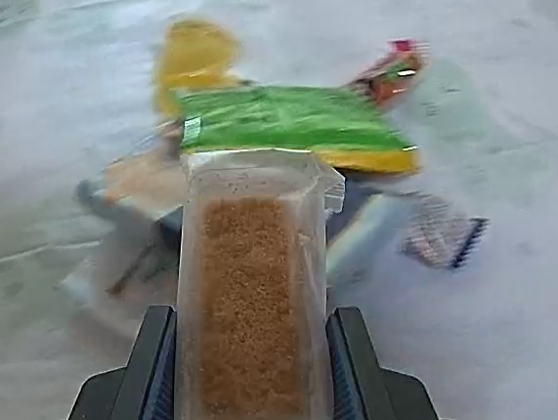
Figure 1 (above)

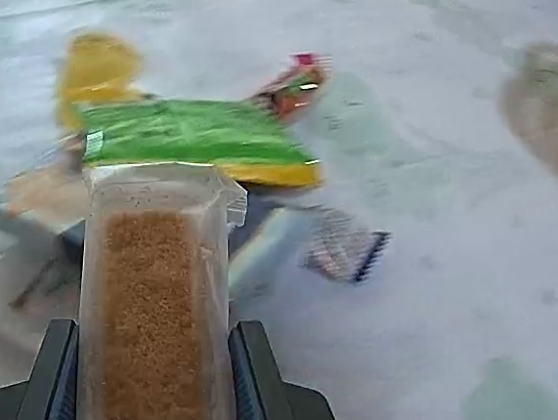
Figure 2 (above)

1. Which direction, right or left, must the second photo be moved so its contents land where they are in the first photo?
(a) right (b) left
a
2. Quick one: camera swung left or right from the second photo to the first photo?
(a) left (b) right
a
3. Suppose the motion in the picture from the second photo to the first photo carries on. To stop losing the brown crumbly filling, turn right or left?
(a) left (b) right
b
